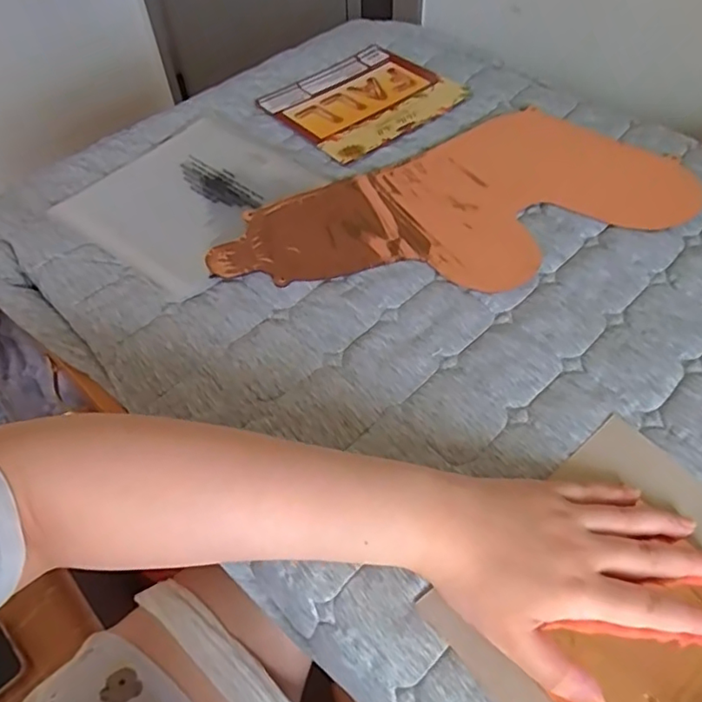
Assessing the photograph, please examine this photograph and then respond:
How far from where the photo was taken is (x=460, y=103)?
0.652 meters

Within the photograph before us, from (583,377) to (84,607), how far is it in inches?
23.85

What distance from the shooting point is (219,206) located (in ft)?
1.827

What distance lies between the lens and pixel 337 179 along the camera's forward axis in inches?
22.74

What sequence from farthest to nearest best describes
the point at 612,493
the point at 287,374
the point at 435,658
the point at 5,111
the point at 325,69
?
the point at 5,111
the point at 325,69
the point at 287,374
the point at 612,493
the point at 435,658

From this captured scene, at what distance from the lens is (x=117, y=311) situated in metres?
0.470

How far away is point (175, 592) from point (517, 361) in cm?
39.0

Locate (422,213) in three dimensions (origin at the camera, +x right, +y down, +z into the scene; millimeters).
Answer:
(70, -135, 551)

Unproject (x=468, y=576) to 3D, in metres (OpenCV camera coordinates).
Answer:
(0.064, 0.123, 0.307)

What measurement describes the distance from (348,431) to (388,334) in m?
0.093

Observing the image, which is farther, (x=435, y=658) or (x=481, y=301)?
(x=481, y=301)

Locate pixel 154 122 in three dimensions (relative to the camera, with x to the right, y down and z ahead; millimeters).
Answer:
(-226, -262, 647)

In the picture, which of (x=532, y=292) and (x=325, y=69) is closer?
(x=532, y=292)

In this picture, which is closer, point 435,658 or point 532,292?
point 435,658

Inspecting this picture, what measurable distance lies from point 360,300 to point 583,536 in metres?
0.245

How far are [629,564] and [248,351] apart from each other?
29.6 cm

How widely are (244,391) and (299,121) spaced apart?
37.0 centimetres

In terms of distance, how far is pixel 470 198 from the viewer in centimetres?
55.2

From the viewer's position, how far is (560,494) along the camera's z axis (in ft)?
1.130

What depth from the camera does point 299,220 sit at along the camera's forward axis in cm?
52.7

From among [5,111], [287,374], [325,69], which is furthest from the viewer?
[5,111]

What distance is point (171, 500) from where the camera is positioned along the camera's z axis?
0.300m

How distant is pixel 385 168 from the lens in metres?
0.584
